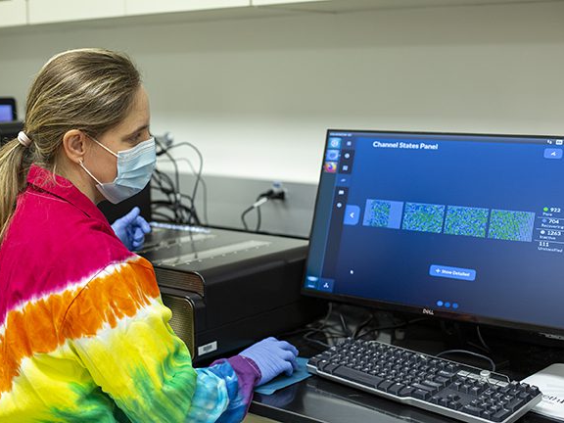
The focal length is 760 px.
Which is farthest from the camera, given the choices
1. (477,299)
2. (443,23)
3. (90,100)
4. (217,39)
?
(217,39)

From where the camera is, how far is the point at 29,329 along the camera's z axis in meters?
1.03

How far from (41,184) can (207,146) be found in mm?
1091

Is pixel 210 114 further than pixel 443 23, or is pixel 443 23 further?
pixel 210 114

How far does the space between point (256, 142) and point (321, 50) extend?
0.32 metres

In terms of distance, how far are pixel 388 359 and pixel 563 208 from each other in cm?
38

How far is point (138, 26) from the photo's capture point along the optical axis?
2257 mm

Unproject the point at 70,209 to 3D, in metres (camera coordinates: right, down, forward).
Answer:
(-0.30, 0.00, 1.07)

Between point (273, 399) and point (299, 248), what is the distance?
441 mm

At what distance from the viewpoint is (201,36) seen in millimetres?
2119

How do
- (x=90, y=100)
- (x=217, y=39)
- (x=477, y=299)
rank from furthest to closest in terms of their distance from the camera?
(x=217, y=39), (x=477, y=299), (x=90, y=100)

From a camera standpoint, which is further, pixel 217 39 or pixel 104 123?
pixel 217 39

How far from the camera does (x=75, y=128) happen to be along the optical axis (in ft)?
3.53

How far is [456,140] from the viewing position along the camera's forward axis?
53.4 inches

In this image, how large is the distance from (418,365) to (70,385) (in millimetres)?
526

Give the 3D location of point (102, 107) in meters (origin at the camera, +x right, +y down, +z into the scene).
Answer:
(-0.26, -0.15, 1.07)

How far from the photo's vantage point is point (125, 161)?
3.72ft

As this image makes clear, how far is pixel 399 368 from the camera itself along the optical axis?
46.5 inches

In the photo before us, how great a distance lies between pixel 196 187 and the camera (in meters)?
2.13

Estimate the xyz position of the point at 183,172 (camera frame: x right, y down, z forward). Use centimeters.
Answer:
(-28, -11, 218)

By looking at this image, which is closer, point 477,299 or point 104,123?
point 104,123

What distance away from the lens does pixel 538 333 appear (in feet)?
4.08

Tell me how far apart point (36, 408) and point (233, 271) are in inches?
16.8
